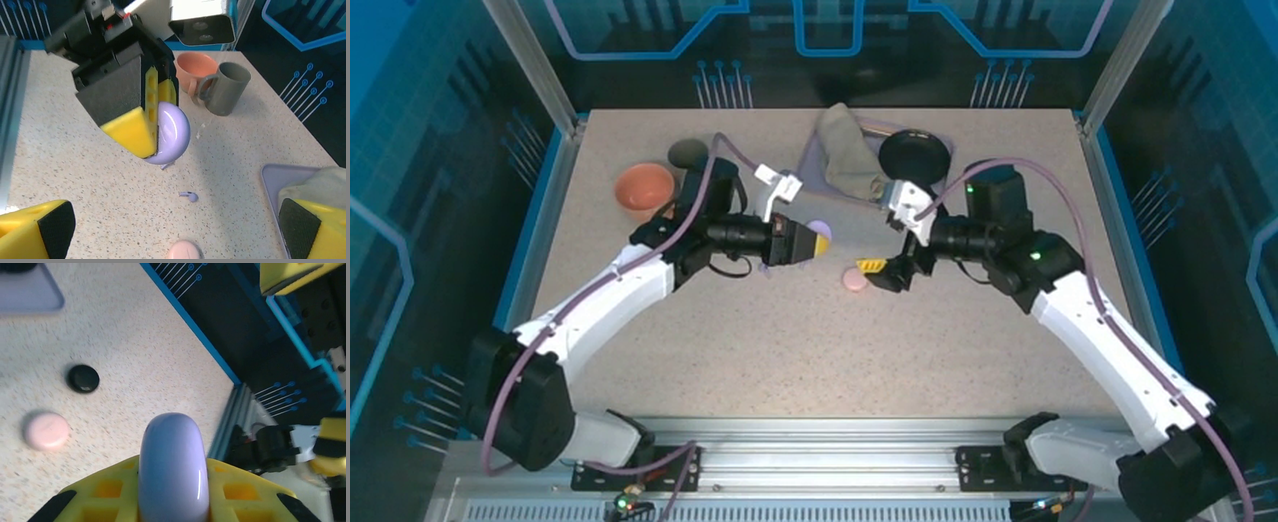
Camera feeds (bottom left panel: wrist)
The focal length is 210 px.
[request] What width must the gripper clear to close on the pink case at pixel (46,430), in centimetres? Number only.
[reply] 4.9
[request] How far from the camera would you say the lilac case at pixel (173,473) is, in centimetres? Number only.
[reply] 5.4
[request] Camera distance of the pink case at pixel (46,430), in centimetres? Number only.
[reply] 25.6
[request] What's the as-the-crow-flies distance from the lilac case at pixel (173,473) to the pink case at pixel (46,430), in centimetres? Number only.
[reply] 25.6
